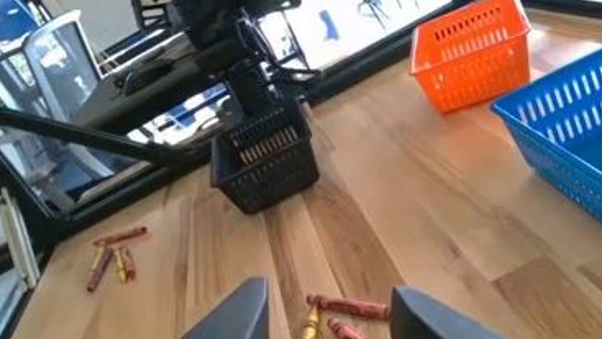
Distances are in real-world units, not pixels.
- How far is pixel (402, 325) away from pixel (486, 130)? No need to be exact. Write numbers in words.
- Seventeen inches.
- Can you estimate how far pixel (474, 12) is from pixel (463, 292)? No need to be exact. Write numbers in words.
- Sixteen inches.
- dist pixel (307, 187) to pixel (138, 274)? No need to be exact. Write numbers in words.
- Eight inches.
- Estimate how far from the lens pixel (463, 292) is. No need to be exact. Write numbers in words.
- Thirteen inches.
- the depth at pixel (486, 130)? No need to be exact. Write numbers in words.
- Nineteen inches.
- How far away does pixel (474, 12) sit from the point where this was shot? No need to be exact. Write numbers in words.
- Twenty-four inches.
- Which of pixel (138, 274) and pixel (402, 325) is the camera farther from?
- Pixel (138, 274).
